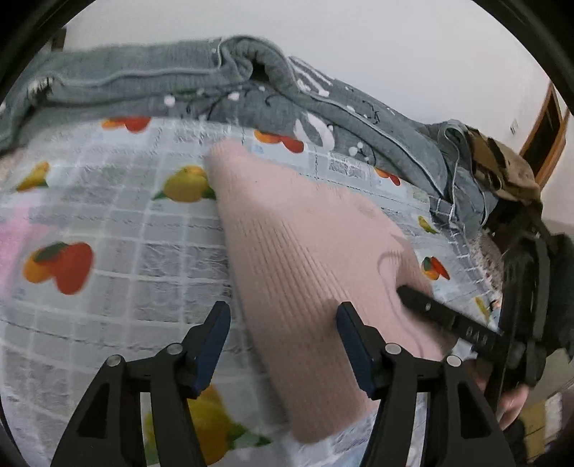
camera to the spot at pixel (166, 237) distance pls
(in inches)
7.1 inches
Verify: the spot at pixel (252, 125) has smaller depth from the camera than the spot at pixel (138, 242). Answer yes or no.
no
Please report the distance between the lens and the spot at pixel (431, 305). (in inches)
6.1 inches
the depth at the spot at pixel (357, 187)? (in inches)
14.5 inches
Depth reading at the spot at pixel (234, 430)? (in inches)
3.8 inches
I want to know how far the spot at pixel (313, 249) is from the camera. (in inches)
6.0 inches
